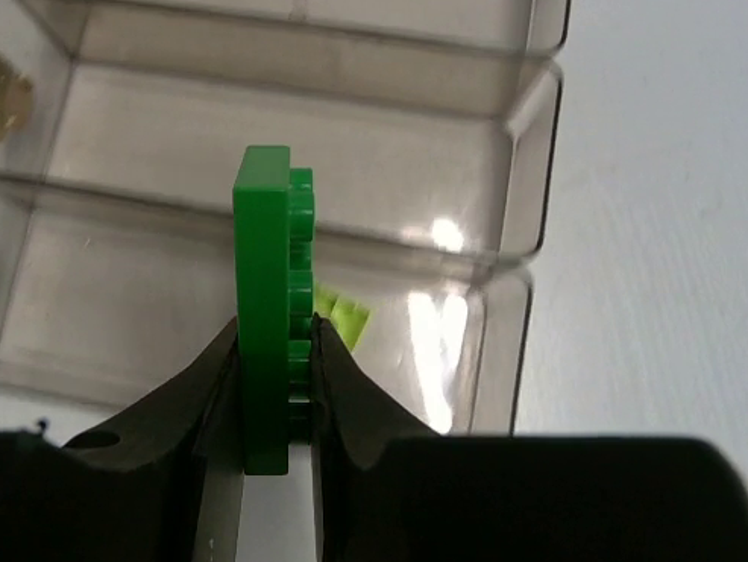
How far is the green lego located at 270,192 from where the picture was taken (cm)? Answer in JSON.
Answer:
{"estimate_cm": 10.0}
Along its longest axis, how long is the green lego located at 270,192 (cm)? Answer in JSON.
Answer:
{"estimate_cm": 6.7}
